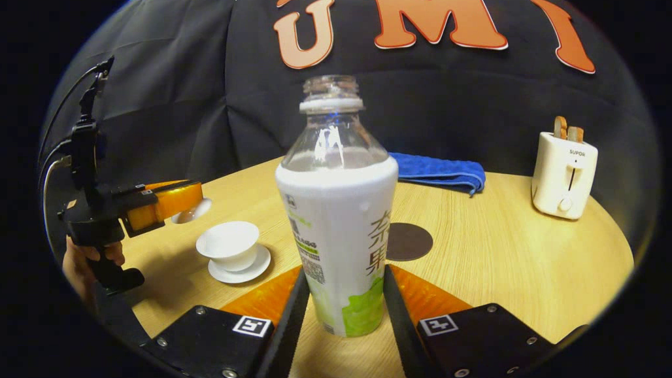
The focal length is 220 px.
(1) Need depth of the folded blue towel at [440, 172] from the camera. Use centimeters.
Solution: 43.3cm
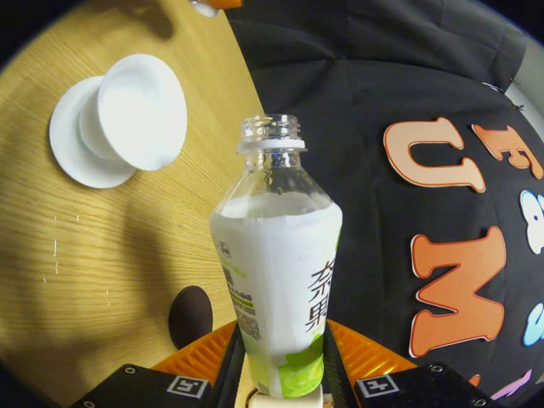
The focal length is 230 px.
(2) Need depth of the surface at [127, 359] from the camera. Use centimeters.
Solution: 10.5cm
